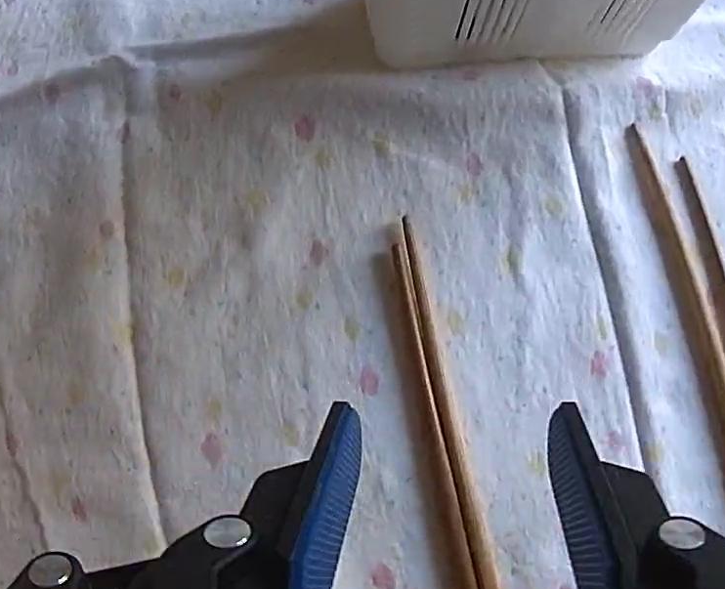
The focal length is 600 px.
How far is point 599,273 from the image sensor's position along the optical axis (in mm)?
221

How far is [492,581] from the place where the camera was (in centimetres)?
19.4

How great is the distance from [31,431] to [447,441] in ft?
0.521

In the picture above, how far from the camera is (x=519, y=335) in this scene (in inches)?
8.50

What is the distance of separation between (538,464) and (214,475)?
117 millimetres

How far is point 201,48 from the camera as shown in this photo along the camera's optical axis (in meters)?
0.236

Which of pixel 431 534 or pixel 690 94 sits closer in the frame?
pixel 431 534

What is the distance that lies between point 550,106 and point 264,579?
211mm

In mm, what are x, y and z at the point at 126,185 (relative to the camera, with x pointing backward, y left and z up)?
(-225, 95, 42)

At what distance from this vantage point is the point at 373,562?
199 millimetres

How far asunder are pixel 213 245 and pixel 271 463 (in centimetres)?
8.2

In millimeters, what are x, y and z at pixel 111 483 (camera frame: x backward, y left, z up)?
(-202, 94, -69)

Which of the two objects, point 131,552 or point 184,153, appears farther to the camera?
point 184,153

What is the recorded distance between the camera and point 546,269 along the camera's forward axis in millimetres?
221

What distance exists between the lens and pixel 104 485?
202mm

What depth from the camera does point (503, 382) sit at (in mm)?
213

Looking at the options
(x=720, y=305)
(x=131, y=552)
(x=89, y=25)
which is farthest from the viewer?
(x=89, y=25)

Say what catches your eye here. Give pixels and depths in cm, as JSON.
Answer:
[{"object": "white flowered cloth", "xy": [115, 270], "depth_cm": 21.8}]
